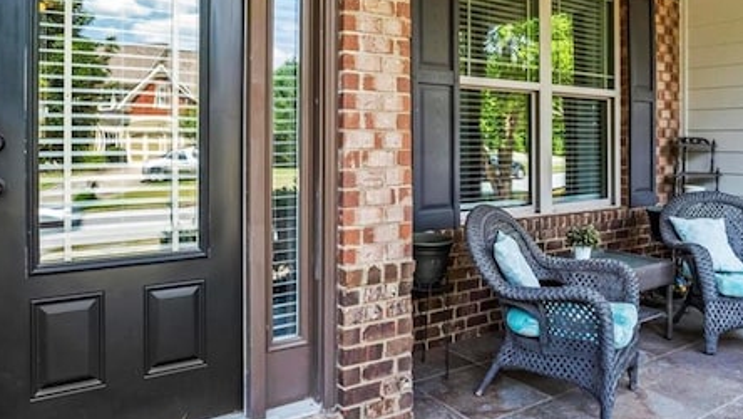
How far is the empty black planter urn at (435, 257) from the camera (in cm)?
285.0
